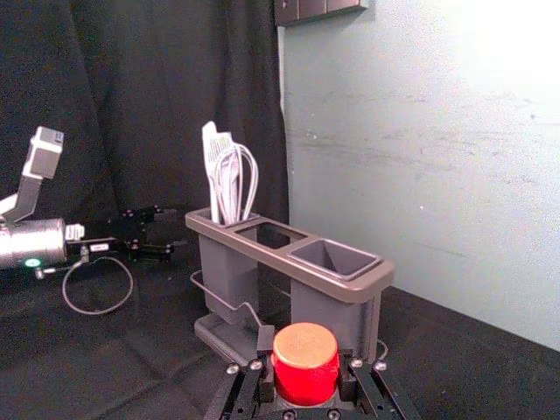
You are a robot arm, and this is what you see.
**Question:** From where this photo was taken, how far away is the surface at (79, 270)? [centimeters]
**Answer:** Around 60.1 centimeters.

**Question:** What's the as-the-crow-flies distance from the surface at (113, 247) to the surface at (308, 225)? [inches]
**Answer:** Around 26.6 inches.

